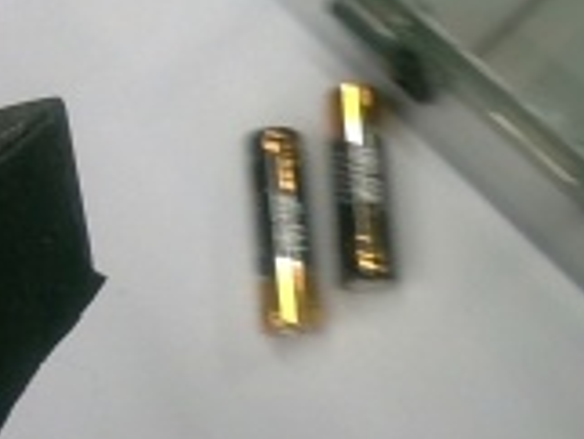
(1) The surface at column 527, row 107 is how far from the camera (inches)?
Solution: The z-distance from the camera to the surface at column 527, row 107 is 5.8 in.
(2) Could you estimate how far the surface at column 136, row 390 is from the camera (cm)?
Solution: The distance between the lens and the surface at column 136, row 390 is 20.2 cm.
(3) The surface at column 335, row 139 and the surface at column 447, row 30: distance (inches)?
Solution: The distance from the surface at column 335, row 139 to the surface at column 447, row 30 is 1.5 in.
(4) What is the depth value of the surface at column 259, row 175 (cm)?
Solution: Measured from the camera, the surface at column 259, row 175 is 19.3 cm away.
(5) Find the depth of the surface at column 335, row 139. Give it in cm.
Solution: The surface at column 335, row 139 lies at roughly 18.9 cm from the camera.
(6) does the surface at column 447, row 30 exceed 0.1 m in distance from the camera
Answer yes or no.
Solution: yes
